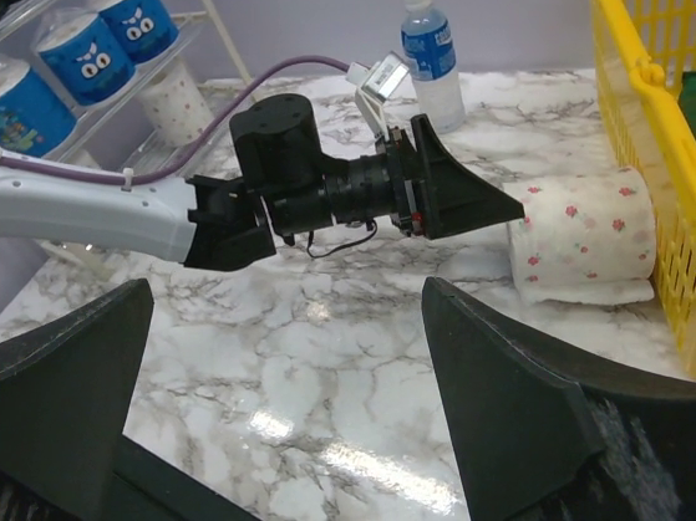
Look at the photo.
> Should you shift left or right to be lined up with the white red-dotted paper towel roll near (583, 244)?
right
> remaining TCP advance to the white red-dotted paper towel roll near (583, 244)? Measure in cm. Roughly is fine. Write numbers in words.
eighteen centimetres
